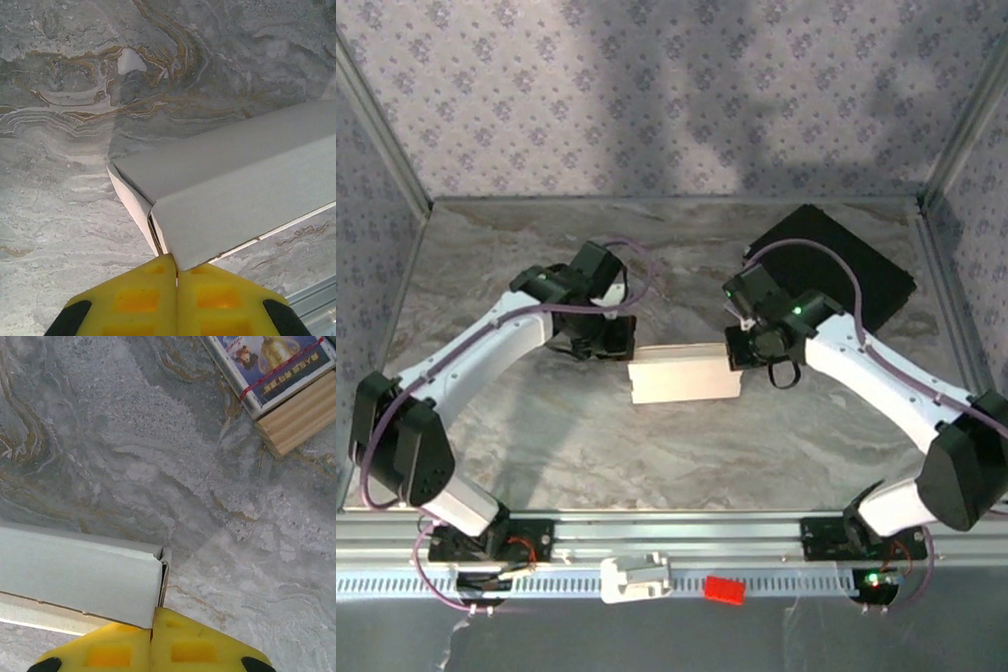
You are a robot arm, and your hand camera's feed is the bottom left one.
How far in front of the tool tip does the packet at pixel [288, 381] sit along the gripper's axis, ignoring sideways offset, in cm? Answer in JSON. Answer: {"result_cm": 14.3}
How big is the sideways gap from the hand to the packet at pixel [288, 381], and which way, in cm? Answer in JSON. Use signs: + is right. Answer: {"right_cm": 9.4}
